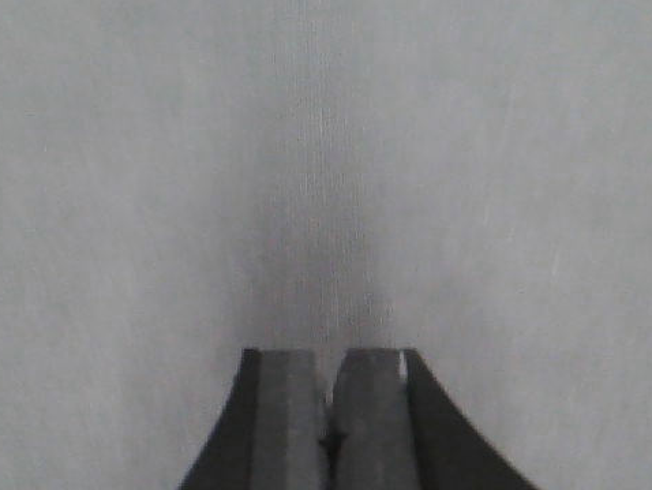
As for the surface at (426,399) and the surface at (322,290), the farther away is the surface at (322,290).
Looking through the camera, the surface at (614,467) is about 0.320 metres away.
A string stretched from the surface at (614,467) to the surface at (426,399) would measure 0.264 metres.
